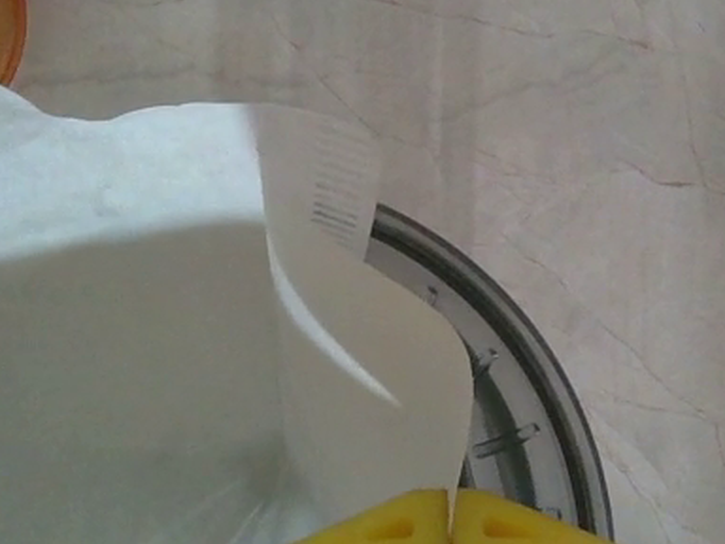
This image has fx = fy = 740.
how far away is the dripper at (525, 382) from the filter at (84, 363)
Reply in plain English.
distance from the filter at (84, 363) to the dripper at (525, 382) is roughly 67 mm
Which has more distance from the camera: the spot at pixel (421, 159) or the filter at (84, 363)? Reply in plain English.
Of the two, the filter at (84, 363) and the spot at pixel (421, 159), the farther is the spot at pixel (421, 159).
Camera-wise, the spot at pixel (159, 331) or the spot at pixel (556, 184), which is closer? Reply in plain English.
Of the spot at pixel (159, 331) and the spot at pixel (556, 184), the lower depth value goes to the spot at pixel (159, 331).
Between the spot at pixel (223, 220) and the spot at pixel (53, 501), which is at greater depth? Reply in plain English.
Between the spot at pixel (223, 220) and the spot at pixel (53, 501), the object deeper in the scene is the spot at pixel (53, 501).
